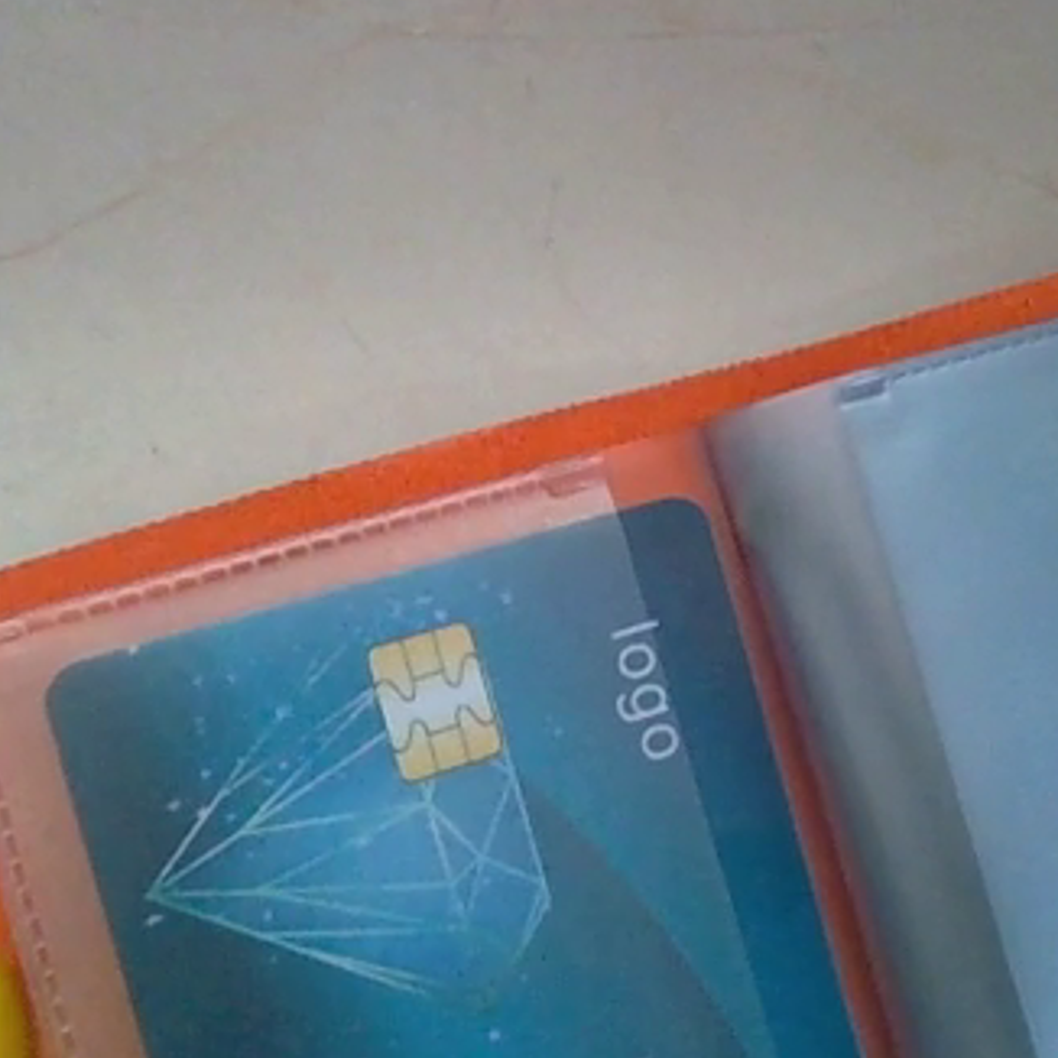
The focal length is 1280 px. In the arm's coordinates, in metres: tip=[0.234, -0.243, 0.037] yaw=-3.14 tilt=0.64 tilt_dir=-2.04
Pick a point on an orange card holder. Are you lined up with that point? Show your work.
Orange card holder: at (248, 550)
Where the gripper would land, going straight down: (604, 968)
Offset right in the image: about -0.029 m
Offset up in the image: about 0.035 m
Image right, in the arm's axes = (cos(yaw), sin(yaw)) = (cos(-3.14), sin(-3.14)) = (-1.000, -0.002)
Image up, in the arm's axes = (-sin(yaw), cos(yaw)) = (0.002, -1.000)
Move = offset right * image right + offset up * image up = -0.029 * (-1.000, -0.002) + 0.035 * (0.002, -1.000) = (0.029, -0.035) m
Target = tip + move = (0.234, -0.243) + (0.029, -0.035) = (0.263, -0.278) m
Length of the move = sqrt(0.029^2 + (-0.035)^2) = 0.045 m
Lined up (within 0.02 m)? 0.045 >= 0.02, so no
